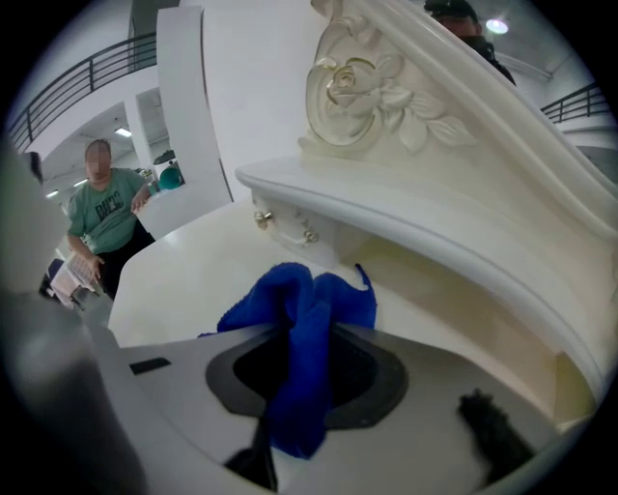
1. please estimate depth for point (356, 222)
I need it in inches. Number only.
3.0
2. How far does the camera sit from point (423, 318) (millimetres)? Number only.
110
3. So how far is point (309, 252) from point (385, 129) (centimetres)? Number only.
16.7
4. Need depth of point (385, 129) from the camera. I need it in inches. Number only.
4.9
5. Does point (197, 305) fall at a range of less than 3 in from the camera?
No.
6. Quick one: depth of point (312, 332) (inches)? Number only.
3.5
